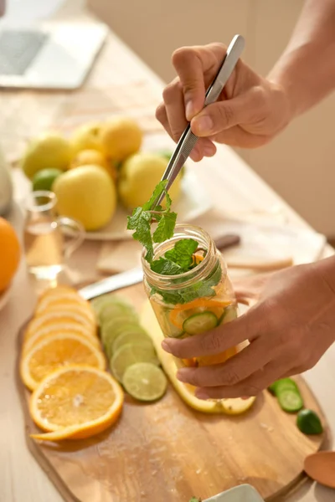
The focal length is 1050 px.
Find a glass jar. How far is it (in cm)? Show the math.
Pixel: (193, 294)
Opposite edges: (181, 224), (203, 365)
Size in pixels = √((203 - 181)² + (365 - 224)²) = 143 px
Actual size ≈ 11.5 cm
Distance = focal length × actual size / size in pixels = 1050 × 11.5 / 143 = 84.4 cm
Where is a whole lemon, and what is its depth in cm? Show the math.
Pixel: (86, 196)
Opposite edges: (62, 174), (110, 219)
Size in pixels = √((110 - 62)² + (219 - 174)²) = 66 px
Actual size ≈ 7.3 cm
Distance = focal length × actual size / size in pixels = 1050 × 7.3 / 66 = 116.1 cm
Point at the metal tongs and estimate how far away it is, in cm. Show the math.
Pixel: (209, 99)
Opposite edges: (154, 206), (241, 37)
Size in pixels = √((241 - 154)² + (206 - 37)²) = 190 px
Actual size ≈ 16.7 cm
Distance = focal length × actual size / size in pixels = 1050 × 16.7 / 190 = 92.3 cm
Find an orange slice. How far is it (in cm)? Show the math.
Pixel: (75, 403)
Opposite edges: (31, 416), (122, 391)
Size in pixels = √((122 - 31)² + (416 - 391)²) = 94 px
Actual size ≈ 8.5 cm
Distance = focal length × actual size / size in pixels = 1050 × 8.5 / 94 = 94.9 cm
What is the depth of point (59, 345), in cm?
100.8
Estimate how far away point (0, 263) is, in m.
1.039
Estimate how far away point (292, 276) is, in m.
0.886
